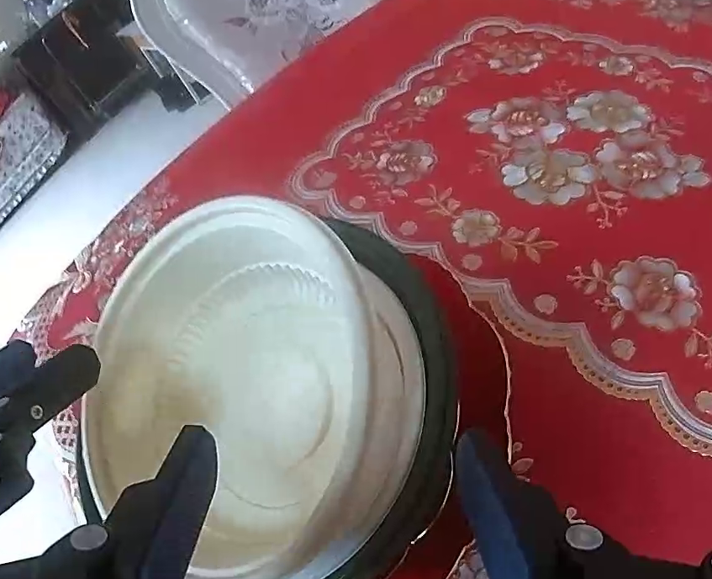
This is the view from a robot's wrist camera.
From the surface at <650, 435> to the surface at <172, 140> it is 2469 millimeters.
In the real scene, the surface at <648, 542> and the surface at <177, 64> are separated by 887 millimeters, point to point.
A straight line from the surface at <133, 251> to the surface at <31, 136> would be 2988 millimeters long.
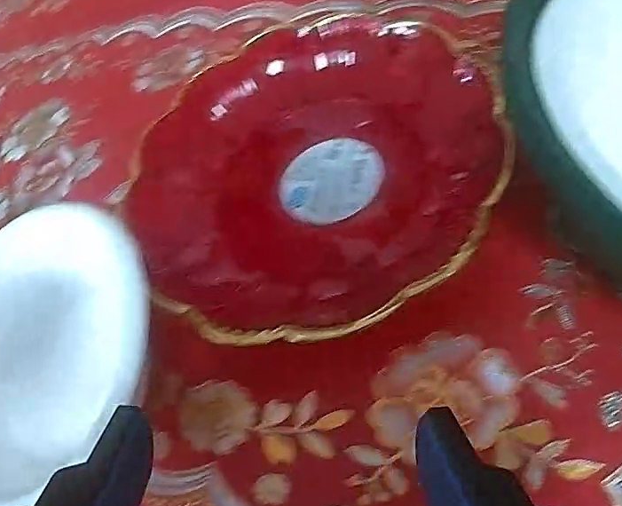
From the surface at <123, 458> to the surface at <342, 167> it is 163 millimeters.
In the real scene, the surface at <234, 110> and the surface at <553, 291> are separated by 161 millimeters, point to point.
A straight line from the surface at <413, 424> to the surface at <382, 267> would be 58 millimeters long.
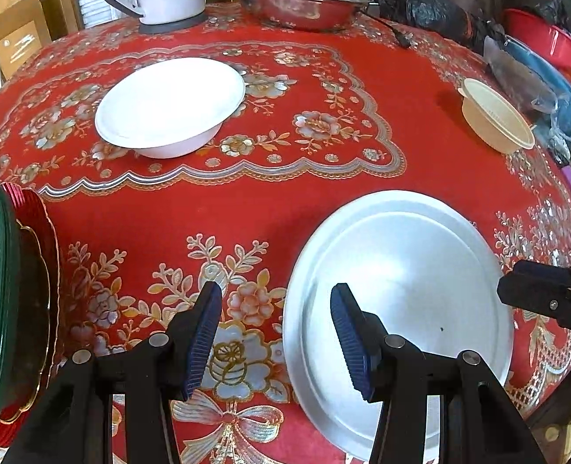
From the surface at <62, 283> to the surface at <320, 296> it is 184 millimeters.
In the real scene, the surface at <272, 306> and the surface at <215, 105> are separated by 182 millimeters, point to point.
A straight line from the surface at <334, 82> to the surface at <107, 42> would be 435 millimeters long.
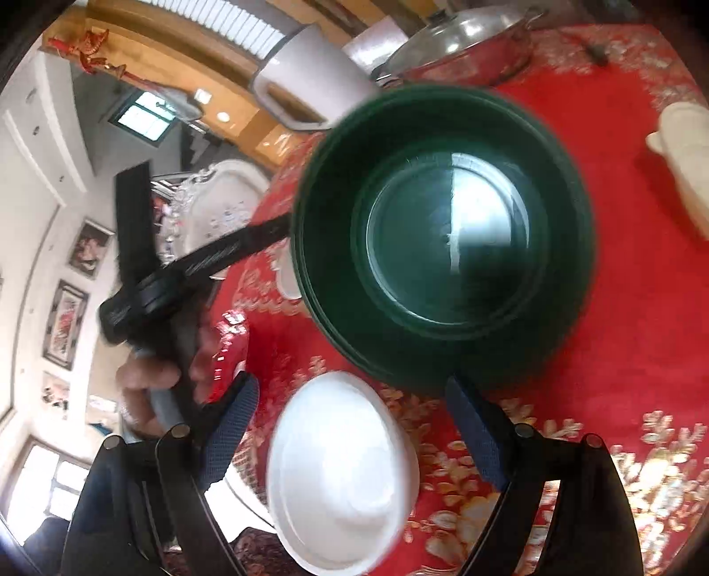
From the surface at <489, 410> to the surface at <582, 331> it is 129 millimeters.
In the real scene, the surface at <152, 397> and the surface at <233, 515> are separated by 345 millimeters, point to point.
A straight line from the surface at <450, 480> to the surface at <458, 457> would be 19 millimeters long.
